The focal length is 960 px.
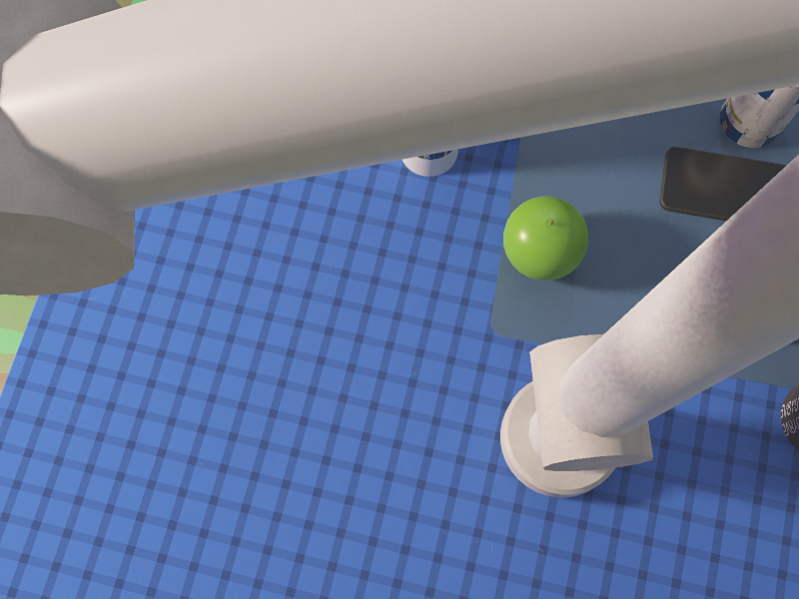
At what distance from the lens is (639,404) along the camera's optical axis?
60.2 centimetres

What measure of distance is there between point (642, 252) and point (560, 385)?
0.29 metres

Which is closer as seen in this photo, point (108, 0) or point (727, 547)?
point (108, 0)

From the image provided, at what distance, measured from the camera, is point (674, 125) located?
1.00 meters

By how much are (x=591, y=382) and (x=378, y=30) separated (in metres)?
0.43

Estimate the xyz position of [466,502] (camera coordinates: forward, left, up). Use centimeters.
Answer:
(89.2, -6.3, -18.9)

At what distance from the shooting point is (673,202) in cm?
97.0

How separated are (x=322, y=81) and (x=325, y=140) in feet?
0.06

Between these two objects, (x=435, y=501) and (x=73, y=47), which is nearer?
(x=73, y=47)

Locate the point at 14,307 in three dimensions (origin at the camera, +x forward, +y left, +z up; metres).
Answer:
(1.821, 0.730, -0.016)

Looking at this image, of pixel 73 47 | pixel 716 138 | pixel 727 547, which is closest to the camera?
pixel 73 47

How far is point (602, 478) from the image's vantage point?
0.86m

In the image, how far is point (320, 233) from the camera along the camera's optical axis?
3.192 feet

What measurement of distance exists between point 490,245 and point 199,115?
70.7cm

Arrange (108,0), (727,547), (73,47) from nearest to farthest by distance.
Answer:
(73,47) < (108,0) < (727,547)

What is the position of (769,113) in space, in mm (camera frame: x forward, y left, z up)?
(922, -355, 179)

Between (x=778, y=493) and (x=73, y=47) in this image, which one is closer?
(x=73, y=47)

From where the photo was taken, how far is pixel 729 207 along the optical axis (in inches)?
38.11

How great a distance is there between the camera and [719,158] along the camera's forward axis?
0.98m

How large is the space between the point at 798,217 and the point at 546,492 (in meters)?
0.54

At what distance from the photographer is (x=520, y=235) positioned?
89.9 cm

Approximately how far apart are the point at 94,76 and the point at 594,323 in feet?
2.35

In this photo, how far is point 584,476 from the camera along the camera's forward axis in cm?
86.4
